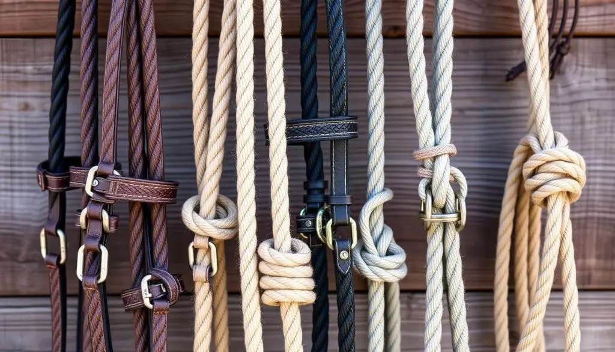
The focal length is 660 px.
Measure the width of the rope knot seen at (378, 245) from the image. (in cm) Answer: 4.9 centimeters
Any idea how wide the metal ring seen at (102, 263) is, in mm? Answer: 33 millimeters
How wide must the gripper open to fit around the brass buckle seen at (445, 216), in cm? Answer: 4.8 centimeters
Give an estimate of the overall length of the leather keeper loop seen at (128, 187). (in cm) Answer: 10.9 centimeters
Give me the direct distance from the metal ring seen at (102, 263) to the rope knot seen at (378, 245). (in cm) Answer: 28.9 centimeters
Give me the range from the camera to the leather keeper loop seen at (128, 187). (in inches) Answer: 26.6 inches
